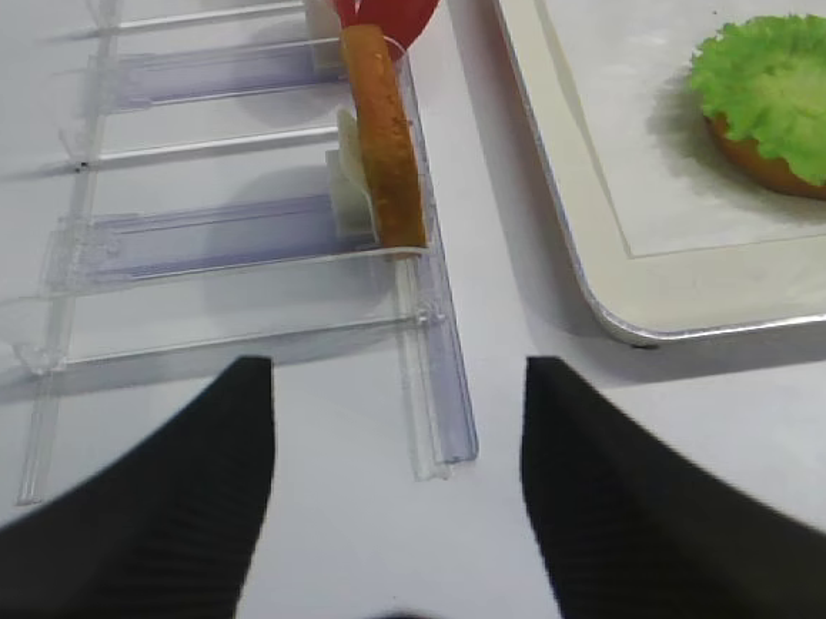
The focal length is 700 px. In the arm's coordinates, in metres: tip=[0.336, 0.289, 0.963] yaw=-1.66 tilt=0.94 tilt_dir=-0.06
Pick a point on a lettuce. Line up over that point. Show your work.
Lettuce: pixel (771, 73)
Going straight down, the gripper lands at: (415, 558)
Gap right in the image ~ 0.184 m
Gap up in the image ~ 0.217 m
Image right, in the arm's axes = (cos(yaw), sin(yaw)) = (cos(-1.66), sin(-1.66)) = (-0.089, -0.996)
Image up, in the arm's axes = (-sin(yaw), cos(yaw)) = (0.996, -0.089)
Move = gap right * image right + gap up * image up = 0.184 * (-0.089, -0.996) + 0.217 * (0.996, -0.089) = (0.200, -0.203) m
New position = tip + move = (0.336, 0.289) + (0.200, -0.203) = (0.536, 0.086) m
Length of the move = sqrt(0.200**2 + (-0.203)**2) = 0.285 m
Lined up already (within 0.02 m)? 0.285 >= 0.02, so no
